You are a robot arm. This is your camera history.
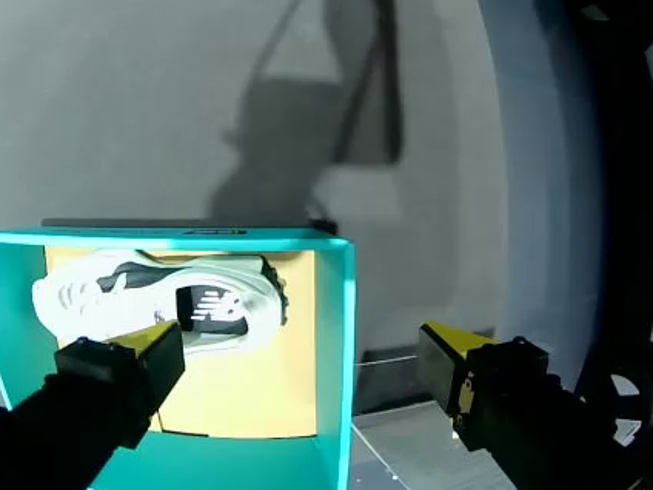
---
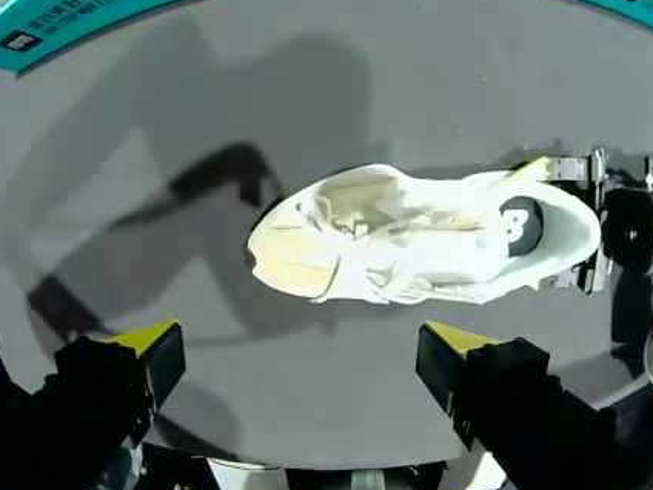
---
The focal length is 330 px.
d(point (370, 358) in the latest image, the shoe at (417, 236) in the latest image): 182 mm
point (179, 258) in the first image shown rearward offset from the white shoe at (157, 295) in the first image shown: 90 mm
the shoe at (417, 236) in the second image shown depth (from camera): 212 mm
